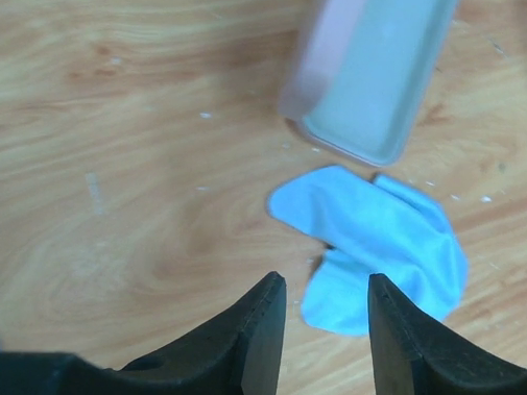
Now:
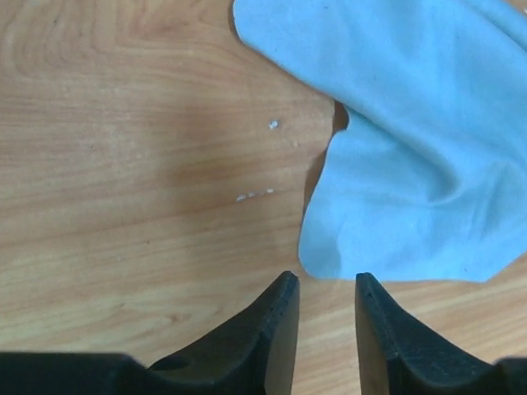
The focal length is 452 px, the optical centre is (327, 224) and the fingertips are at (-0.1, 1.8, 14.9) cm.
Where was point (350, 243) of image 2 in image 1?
[331, 306]
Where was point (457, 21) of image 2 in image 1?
[377, 196]
